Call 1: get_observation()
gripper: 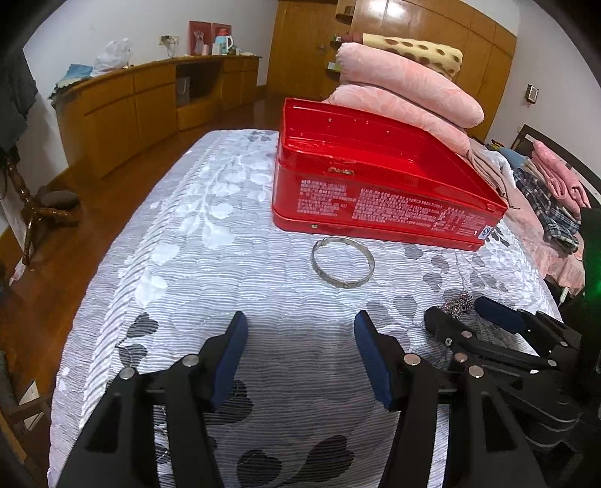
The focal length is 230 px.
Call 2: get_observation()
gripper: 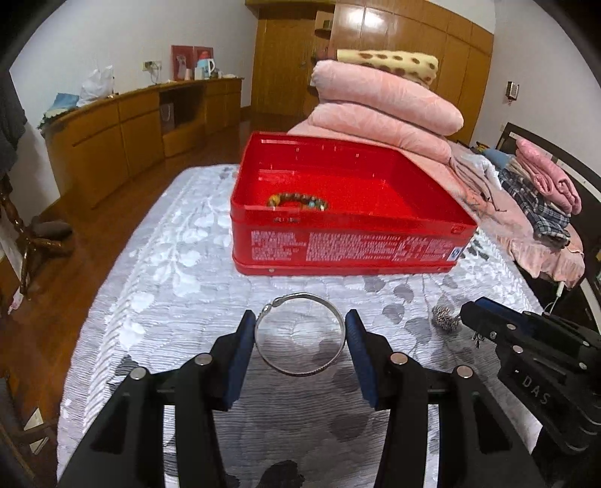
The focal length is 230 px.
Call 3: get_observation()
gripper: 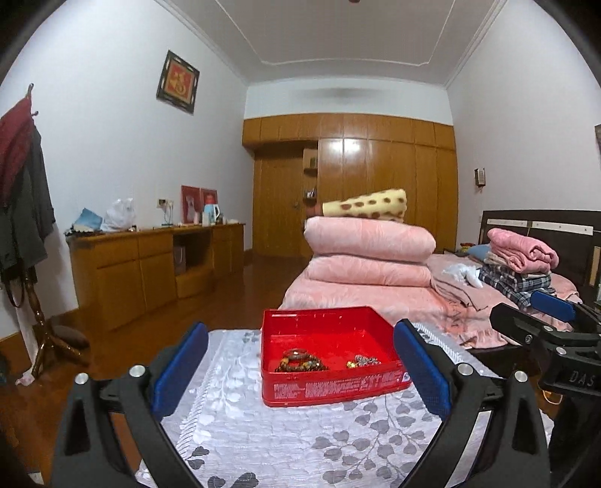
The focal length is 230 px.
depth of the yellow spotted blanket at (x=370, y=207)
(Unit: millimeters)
Around 1067 millimeters

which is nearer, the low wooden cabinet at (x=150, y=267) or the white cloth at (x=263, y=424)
The white cloth

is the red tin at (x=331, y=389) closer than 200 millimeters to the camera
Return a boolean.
False

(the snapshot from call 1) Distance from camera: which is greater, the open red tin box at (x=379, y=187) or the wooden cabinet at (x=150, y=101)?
The wooden cabinet

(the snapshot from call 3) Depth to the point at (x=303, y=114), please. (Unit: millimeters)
Around 3246 millimeters

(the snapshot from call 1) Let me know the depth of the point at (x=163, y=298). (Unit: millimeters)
Around 125 millimeters

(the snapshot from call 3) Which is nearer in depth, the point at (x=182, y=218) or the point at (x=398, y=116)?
The point at (x=182, y=218)

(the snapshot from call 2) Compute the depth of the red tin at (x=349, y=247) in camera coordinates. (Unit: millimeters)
Around 183 millimeters

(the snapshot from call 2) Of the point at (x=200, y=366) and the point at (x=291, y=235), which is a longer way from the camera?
The point at (x=291, y=235)

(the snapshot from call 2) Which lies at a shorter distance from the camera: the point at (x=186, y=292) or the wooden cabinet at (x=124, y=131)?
The point at (x=186, y=292)

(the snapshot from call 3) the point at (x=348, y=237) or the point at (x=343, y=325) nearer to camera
The point at (x=343, y=325)

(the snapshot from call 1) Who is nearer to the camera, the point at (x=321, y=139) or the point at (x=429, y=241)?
The point at (x=429, y=241)

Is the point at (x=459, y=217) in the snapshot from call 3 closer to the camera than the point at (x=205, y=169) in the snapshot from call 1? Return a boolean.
False

